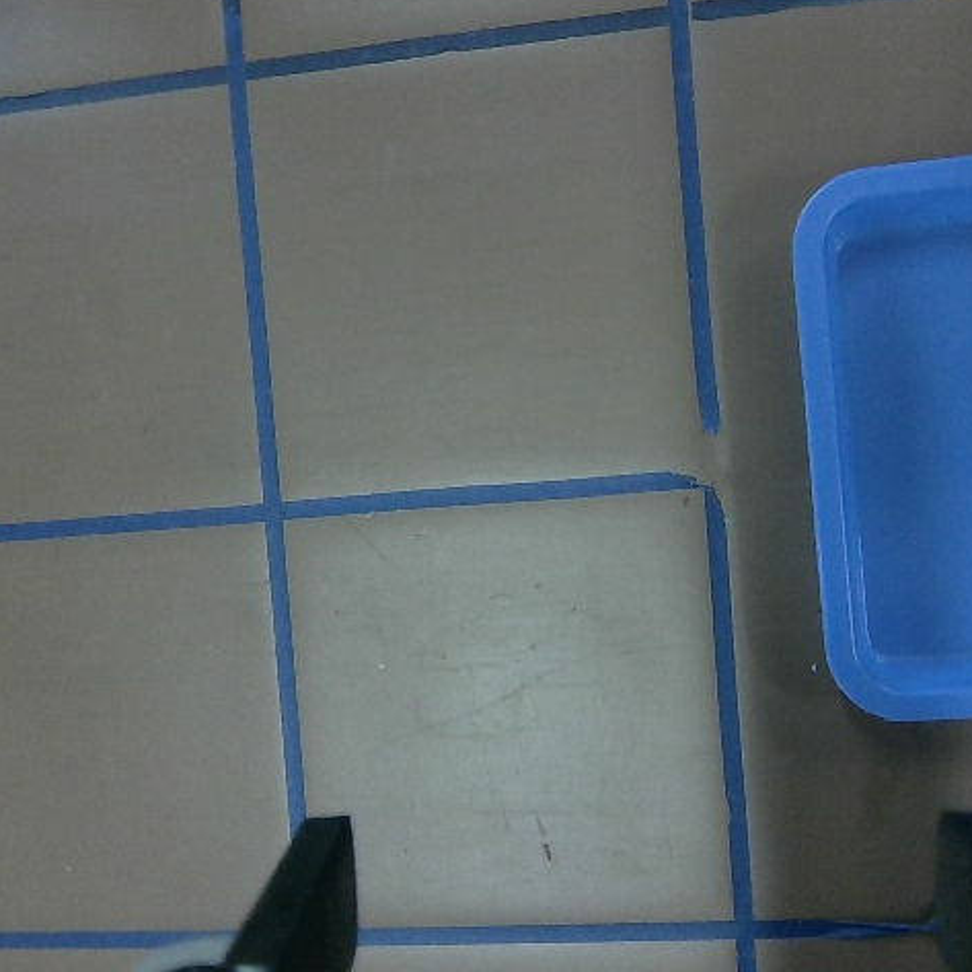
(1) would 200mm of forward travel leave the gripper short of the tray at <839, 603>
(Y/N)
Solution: Y
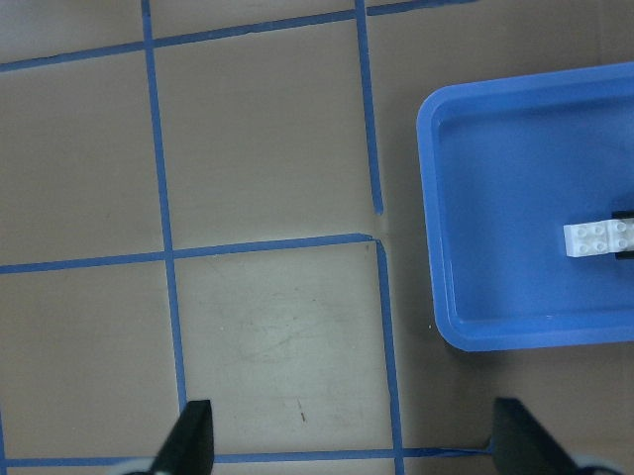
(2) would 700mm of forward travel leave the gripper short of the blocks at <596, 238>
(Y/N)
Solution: N
